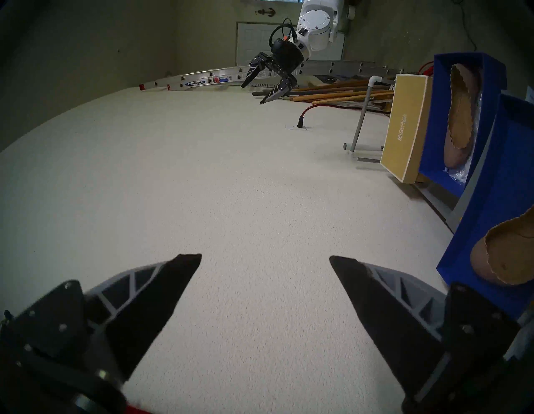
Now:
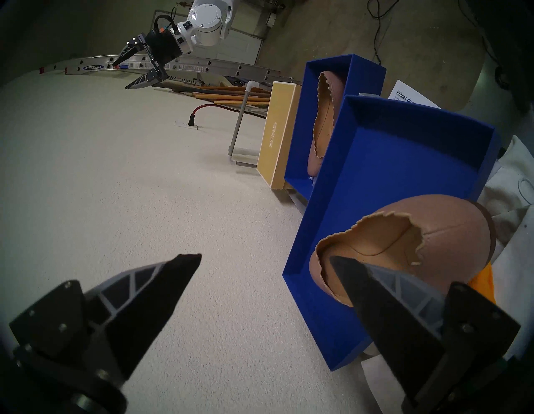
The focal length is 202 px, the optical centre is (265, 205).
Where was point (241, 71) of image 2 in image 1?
[334, 68]
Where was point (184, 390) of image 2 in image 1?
[354, 371]
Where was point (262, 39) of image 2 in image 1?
[345, 32]
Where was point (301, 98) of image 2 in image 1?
[434, 90]
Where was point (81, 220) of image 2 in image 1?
[235, 214]
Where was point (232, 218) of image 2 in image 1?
[366, 213]
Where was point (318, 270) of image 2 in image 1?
[484, 259]
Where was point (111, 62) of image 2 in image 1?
[211, 77]
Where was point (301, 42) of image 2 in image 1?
[389, 29]
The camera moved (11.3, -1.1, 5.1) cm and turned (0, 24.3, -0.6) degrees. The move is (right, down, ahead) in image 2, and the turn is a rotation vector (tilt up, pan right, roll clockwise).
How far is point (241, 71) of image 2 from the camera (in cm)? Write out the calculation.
In image 1: (334, 68)
Lens distortion: too large to triangulate
Estimated depth ≈ 193.9 cm
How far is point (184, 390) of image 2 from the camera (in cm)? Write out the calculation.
In image 1: (354, 371)
Lens distortion: too large to triangulate
Estimated depth ≈ 21.4 cm
